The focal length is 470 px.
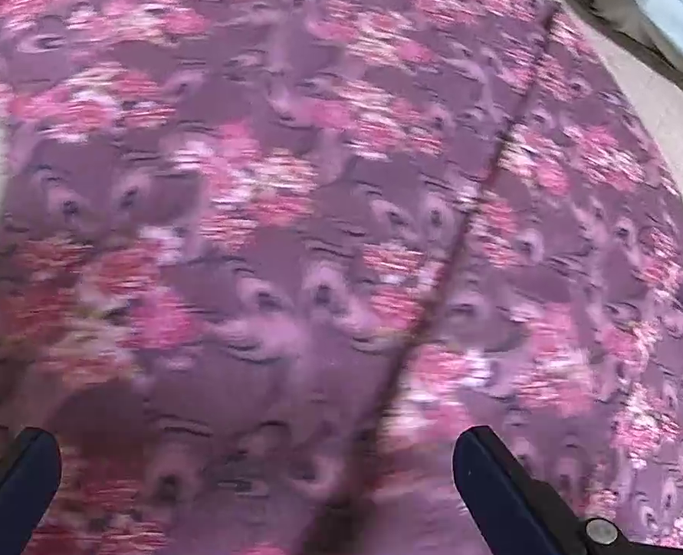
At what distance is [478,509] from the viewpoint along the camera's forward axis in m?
0.099

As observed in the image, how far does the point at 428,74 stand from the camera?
0.870ft

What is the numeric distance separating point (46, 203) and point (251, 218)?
0.269ft

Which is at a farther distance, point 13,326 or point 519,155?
point 519,155

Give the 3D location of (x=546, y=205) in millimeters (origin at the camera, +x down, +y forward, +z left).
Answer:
(-41, 255, -121)

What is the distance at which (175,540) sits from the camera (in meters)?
0.127

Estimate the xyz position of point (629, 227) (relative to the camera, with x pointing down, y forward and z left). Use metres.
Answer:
(-0.036, 0.283, -0.202)

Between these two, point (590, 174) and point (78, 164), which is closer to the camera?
point (78, 164)

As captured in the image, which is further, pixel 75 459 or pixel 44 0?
pixel 44 0

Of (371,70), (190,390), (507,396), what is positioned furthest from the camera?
(371,70)

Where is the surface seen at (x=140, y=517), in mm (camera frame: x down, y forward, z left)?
(76, 125, 60)

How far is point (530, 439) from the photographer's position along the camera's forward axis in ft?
0.630

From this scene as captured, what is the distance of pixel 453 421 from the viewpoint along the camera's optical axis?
18.2 cm

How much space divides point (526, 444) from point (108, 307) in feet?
0.587

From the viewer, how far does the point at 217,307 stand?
6.53 inches

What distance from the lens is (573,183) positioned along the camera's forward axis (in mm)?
273

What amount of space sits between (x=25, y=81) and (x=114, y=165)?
6.3 centimetres

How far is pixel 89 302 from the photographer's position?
141mm

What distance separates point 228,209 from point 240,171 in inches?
0.76

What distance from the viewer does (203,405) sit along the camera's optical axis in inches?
5.85

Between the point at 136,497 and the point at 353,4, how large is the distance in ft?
0.947

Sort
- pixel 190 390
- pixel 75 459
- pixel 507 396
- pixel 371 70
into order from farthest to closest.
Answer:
pixel 371 70 → pixel 507 396 → pixel 190 390 → pixel 75 459

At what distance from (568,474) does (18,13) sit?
0.377 metres
